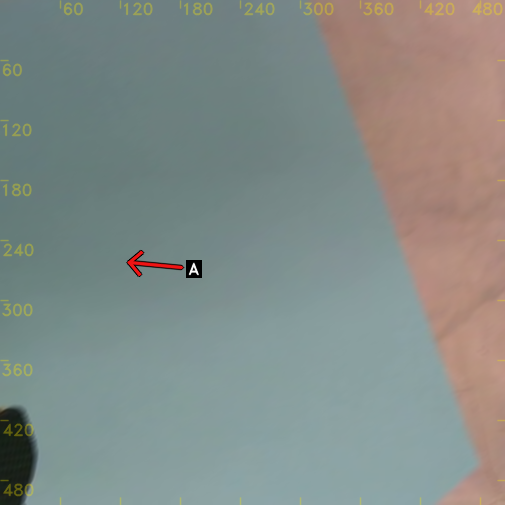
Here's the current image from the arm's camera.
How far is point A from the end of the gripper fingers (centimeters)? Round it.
about 6 cm
